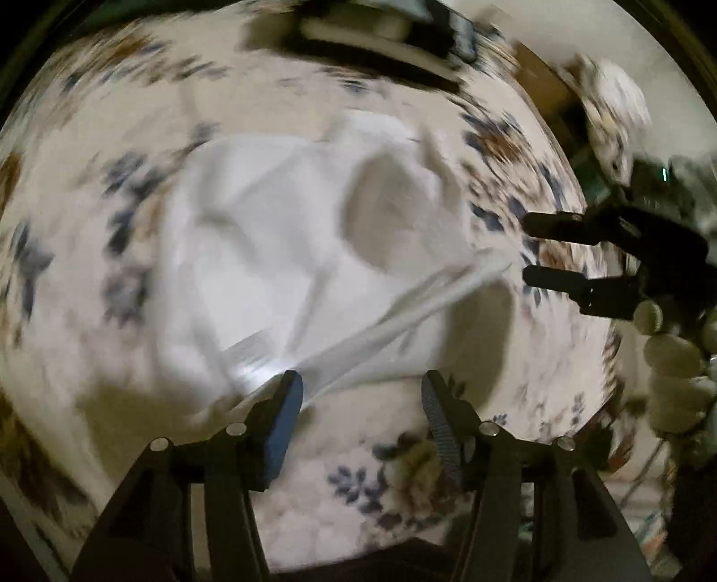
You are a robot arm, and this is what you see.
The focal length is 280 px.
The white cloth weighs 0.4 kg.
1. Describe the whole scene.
A white piece of cloth lies rumpled on a cream surface with a floral pattern. Black gripper jaws reach in from the bottom edge, and another black gripper is visible on the right. The background is cluttered and hard to make out.
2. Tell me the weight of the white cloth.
The white cloth weighs 0.4 kg.
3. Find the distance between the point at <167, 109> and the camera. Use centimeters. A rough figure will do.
18 cm.
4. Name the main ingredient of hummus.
Chickpeas
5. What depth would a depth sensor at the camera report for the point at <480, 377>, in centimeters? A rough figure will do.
24 cm.
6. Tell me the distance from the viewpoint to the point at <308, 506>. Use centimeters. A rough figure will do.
17 cm.
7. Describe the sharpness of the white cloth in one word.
Blurry
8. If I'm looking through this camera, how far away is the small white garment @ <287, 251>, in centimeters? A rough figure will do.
19 cm.
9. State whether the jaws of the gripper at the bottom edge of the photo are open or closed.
The jaws are open, with a wide gap between them.
